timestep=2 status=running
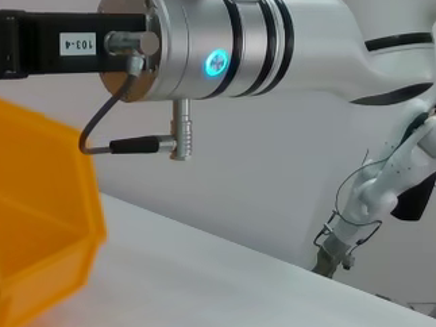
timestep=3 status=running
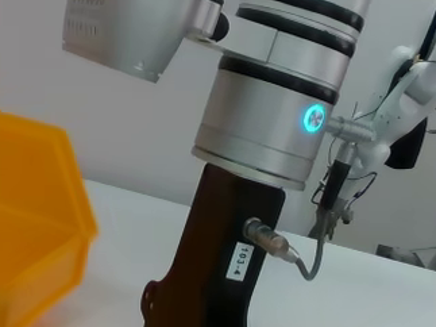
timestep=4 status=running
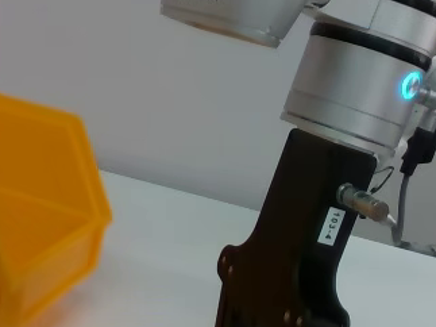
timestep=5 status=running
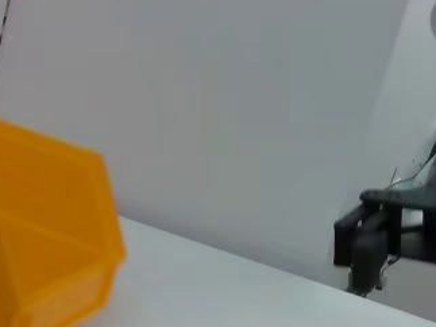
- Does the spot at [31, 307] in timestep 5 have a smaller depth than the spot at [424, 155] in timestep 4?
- yes
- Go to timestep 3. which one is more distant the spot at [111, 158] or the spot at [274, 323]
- the spot at [111, 158]
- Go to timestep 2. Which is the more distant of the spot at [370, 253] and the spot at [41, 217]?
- the spot at [370, 253]
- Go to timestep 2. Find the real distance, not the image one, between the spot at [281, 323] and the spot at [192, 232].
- approximately 18.8 centimetres
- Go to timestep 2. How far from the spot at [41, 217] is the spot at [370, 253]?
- approximately 209.3 centimetres
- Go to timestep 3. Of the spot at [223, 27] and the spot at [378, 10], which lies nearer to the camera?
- the spot at [223, 27]
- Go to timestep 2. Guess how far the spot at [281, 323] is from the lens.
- approximately 65.3 centimetres
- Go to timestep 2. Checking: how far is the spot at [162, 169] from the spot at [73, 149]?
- approximately 34.9 centimetres
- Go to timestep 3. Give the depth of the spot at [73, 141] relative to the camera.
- approximately 87.5 centimetres
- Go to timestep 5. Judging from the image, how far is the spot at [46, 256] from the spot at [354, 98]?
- approximately 40.5 centimetres
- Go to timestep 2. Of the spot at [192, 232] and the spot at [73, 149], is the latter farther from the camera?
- no
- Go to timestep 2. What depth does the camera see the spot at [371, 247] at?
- approximately 252.5 centimetres
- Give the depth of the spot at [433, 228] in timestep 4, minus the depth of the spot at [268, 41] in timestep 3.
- 216.6 centimetres
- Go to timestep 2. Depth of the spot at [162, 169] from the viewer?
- approximately 86.8 centimetres
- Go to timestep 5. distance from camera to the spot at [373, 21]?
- approximately 82.5 centimetres
